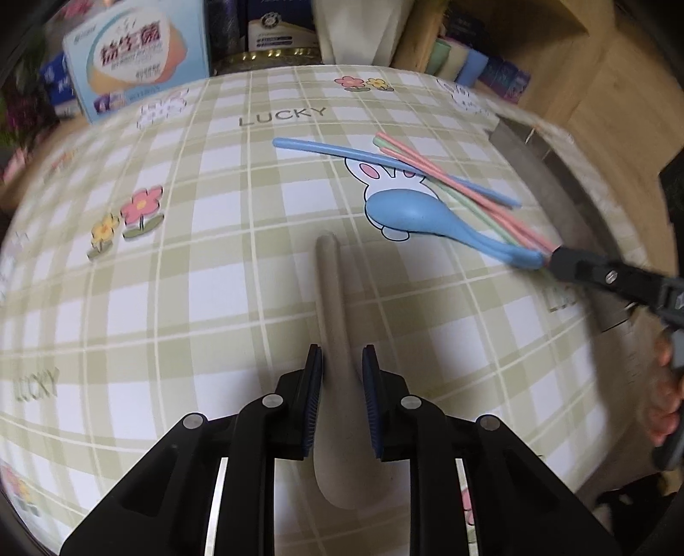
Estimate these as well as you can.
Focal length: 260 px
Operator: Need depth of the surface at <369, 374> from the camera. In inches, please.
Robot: 3.9 inches
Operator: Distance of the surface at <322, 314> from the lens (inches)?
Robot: 5.5 inches
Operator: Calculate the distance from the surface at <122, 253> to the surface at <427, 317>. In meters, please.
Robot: 0.211 meters
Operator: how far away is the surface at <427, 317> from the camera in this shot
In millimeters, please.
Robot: 148 millimeters
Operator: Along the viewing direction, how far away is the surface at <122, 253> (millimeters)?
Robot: 139 millimeters
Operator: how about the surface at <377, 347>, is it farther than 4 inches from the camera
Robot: yep
